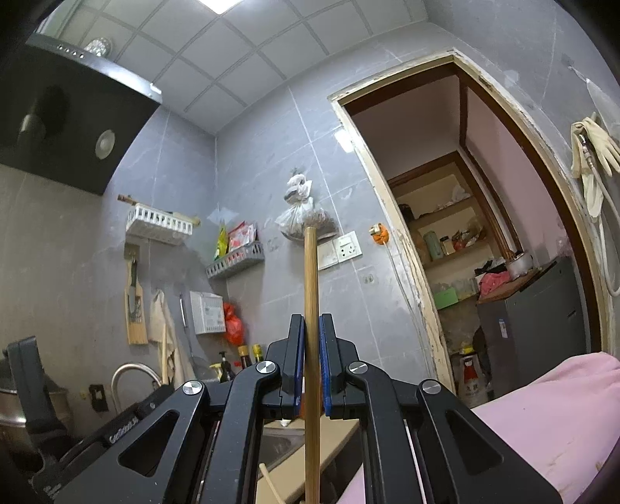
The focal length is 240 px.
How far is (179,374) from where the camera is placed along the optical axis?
60.5 centimetres

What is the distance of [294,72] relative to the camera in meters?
1.06

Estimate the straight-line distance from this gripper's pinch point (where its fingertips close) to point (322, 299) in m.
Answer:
0.69

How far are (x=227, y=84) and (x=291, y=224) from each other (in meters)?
0.98

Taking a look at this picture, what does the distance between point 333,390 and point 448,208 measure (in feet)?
7.05

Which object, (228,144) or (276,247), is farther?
(228,144)

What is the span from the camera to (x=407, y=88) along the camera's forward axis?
2.911 feet

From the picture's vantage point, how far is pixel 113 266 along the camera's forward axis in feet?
1.94

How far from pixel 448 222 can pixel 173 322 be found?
6.874 ft

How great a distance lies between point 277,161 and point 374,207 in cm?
51.8

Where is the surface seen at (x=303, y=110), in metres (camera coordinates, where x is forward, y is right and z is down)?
(1.013, -0.018, -0.732)

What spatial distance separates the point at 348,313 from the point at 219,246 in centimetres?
58.9

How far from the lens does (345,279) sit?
77.8 cm

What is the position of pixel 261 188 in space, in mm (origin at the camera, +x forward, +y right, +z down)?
(1041, -210, -320)

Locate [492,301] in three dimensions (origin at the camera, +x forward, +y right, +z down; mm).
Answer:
(915, 926, 213)

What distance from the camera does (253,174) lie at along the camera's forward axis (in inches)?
42.78

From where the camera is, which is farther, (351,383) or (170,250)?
(170,250)

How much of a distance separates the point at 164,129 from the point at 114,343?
3.503ft

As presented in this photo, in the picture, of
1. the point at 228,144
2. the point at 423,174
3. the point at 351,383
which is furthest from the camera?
the point at 423,174

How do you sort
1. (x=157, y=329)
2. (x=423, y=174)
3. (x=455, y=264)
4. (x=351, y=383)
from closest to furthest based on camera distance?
1. (x=351, y=383)
2. (x=157, y=329)
3. (x=455, y=264)
4. (x=423, y=174)

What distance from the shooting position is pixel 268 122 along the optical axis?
1120mm

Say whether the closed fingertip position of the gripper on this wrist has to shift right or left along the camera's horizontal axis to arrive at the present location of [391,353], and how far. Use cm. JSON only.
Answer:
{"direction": "right", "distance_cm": 25.6}

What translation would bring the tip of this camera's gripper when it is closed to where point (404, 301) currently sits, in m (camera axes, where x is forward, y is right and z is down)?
(0.547, 0.293, 0.093)

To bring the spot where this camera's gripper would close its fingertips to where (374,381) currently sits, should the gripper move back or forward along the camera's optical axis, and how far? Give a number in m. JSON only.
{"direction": "back", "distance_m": 0.060}

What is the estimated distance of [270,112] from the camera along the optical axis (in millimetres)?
1130

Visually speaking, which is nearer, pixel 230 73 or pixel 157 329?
pixel 157 329

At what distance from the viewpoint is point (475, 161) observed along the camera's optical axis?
1481mm
